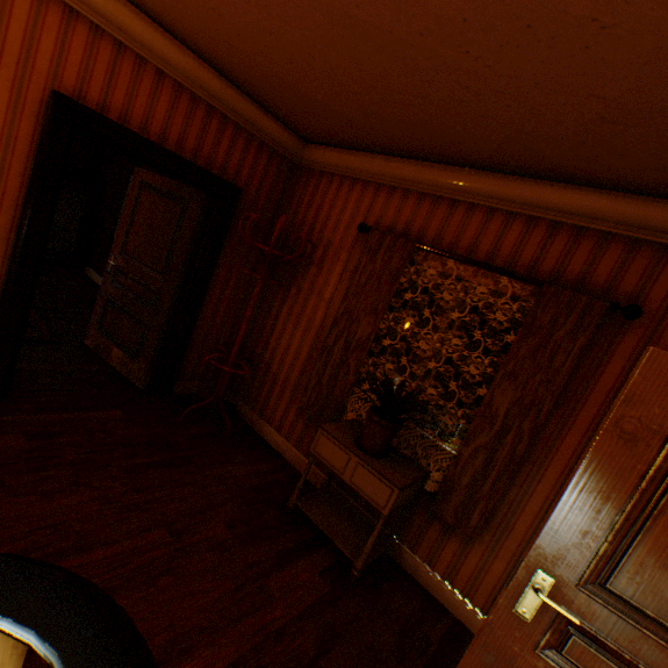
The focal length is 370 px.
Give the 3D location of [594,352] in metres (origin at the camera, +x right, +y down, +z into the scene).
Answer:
(1.73, 0.13, 2.55)

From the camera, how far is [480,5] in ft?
4.87

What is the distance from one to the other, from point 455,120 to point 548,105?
0.62 m

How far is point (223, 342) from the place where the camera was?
455cm

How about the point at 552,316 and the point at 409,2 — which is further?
the point at 552,316

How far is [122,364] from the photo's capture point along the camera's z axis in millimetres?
4263

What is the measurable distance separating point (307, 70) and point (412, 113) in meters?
0.77

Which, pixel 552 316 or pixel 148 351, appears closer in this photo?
pixel 552 316

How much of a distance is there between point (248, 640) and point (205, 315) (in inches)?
120

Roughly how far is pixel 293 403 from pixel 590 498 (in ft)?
9.35

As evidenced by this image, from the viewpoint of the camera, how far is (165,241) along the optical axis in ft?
13.1

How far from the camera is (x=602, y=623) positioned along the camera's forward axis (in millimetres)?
1564

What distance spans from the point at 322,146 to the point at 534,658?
4.25 m

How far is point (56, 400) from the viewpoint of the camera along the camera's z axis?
3297 millimetres

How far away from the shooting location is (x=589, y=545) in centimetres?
160

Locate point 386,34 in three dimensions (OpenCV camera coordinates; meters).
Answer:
(0.25, -1.48, 1.86)

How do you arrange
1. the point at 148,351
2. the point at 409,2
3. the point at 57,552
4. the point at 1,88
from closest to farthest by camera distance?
the point at 409,2 < the point at 57,552 < the point at 1,88 < the point at 148,351

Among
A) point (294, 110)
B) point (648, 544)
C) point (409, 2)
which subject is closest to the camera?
point (648, 544)

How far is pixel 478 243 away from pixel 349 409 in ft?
7.17

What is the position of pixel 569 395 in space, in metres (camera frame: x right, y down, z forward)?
(1.60, 0.42, 2.60)

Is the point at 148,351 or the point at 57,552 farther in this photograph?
the point at 148,351

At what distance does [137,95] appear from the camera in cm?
289

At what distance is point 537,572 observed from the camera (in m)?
1.67
